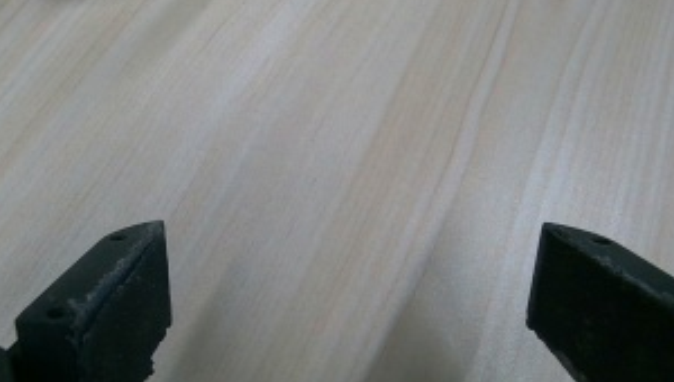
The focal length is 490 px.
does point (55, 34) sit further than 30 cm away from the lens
nope
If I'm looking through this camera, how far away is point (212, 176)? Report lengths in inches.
5.1 in
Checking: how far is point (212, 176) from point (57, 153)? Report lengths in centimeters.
4.2 cm
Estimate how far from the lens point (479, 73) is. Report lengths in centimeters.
15.8 cm
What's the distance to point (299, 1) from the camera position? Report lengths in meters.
0.160 m
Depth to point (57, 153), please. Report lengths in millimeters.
127 mm
